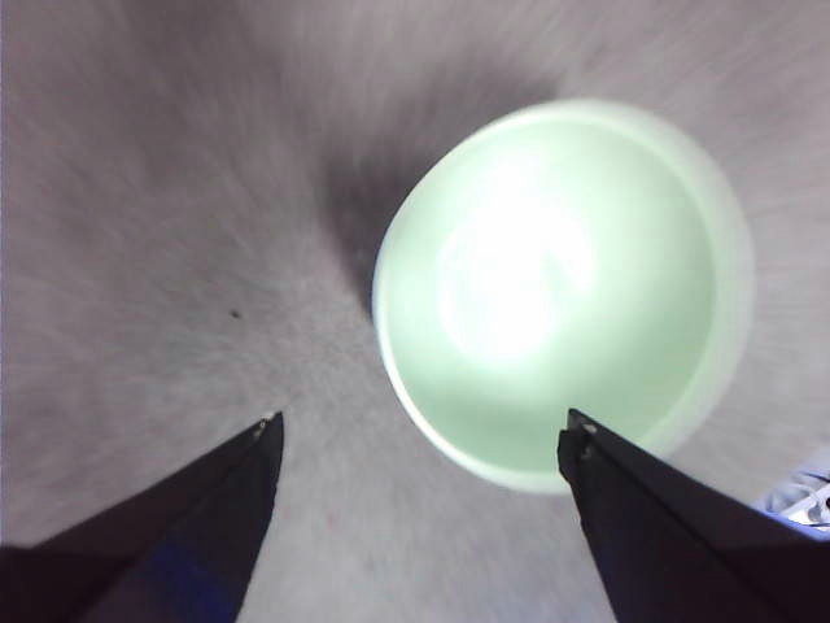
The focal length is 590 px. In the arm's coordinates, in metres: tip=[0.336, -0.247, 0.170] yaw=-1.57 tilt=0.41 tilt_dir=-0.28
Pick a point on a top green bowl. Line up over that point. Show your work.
Top green bowl: pixel (558, 292)
Where the gripper would land: (385, 379)
Gap right in the image ≈ 0.086 m
Gap up in the image ≈ 0.043 m
Image right, in the arm's axes = (cos(yaw), sin(yaw)) = (cos(-1.57), sin(-1.57)) = (0.001, -1.000)
Image up, in the arm's axes = (-sin(yaw), cos(yaw)) = (1.000, 0.001)
Move = gap right × image right + gap up × image up = 0.086 × (0.001, -1.000) + 0.043 × (1.000, 0.001) = (0.043, -0.086) m
Target = tip + move = (0.336, -0.247) + (0.043, -0.086) = (0.379, -0.333) m
Distance to move = √(0.043² + (-0.086)²) = 0.096 m
Lined up before moving (within 0.02 m)? 0.096 ≥ 0.02, so no
